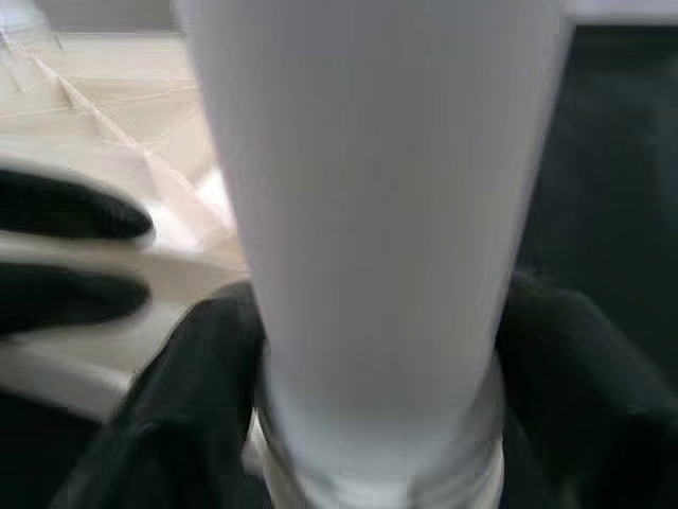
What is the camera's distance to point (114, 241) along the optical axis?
15.2 cm

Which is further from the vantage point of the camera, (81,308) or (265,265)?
(81,308)

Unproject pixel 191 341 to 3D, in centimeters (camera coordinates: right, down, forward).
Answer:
(-2.3, 1.4, 6.6)

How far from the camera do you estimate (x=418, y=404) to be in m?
0.060

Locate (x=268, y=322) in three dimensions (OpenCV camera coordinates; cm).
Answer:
(-1.1, 1.1, 6.5)

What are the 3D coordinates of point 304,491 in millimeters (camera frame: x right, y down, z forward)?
(-6, 40, 70)

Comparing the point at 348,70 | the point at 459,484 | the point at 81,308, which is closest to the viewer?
the point at 348,70

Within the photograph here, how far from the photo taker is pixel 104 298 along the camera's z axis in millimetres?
127

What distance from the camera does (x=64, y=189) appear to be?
0.496 ft

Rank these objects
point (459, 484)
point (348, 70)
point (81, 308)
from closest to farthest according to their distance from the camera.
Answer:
point (348, 70)
point (459, 484)
point (81, 308)

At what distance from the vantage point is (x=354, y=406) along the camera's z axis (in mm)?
61

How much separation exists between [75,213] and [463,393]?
149mm

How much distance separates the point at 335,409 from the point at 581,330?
38 millimetres

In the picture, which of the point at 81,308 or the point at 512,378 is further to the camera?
the point at 81,308

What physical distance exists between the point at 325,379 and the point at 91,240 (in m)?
0.132

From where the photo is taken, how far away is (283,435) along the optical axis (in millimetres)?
70

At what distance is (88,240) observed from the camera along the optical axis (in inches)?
6.15

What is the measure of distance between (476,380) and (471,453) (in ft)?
0.039

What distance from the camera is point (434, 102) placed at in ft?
0.154

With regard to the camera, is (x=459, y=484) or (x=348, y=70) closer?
(x=348, y=70)

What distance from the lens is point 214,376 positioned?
6.1cm
